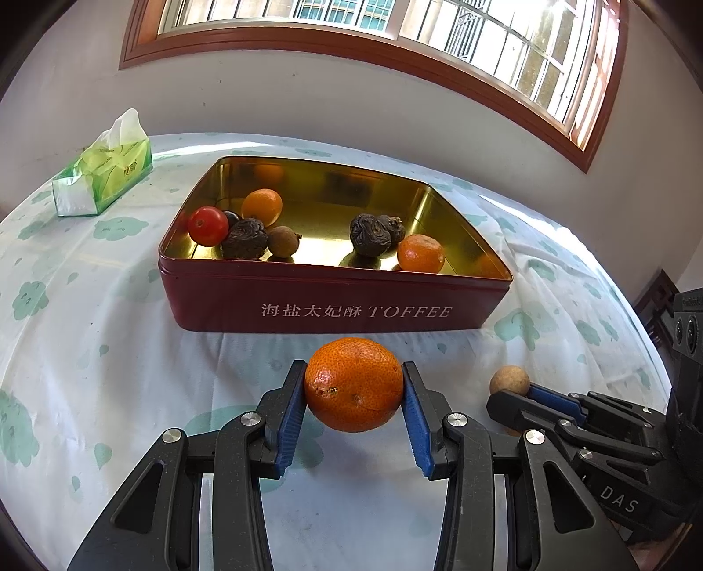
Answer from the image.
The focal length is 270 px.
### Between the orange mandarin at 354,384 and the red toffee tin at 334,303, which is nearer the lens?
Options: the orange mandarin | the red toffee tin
the orange mandarin

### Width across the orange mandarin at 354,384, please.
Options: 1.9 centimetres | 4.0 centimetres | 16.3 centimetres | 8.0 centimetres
4.0 centimetres

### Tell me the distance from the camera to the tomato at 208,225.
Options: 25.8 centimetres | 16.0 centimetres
16.0 centimetres

